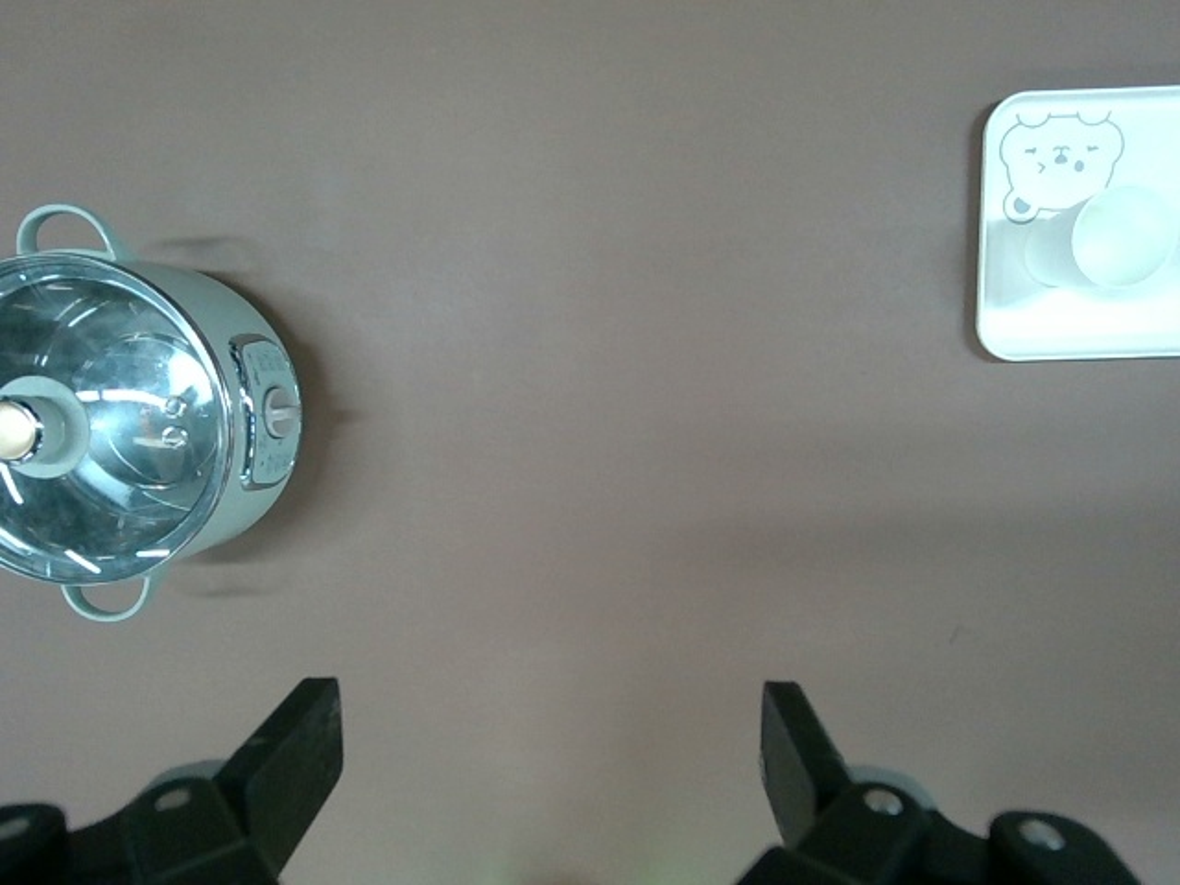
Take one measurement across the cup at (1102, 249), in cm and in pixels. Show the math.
Physical span: about 7.7 cm
Edges: (1102, 192), (1102, 288)
Apparent span = 288 - 192 = 96 px
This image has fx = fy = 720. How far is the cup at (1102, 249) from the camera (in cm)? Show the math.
Depth = focal length * physical span / apparent span = 720 * 7.7 / 96 = 57.8 cm
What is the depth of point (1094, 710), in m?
0.67
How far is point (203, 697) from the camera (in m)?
0.68
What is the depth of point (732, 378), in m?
0.63
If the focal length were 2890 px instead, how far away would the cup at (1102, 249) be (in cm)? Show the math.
Depth = focal length * physical span / apparent span = 2890 * 7.7 / 96 = 231.8 cm
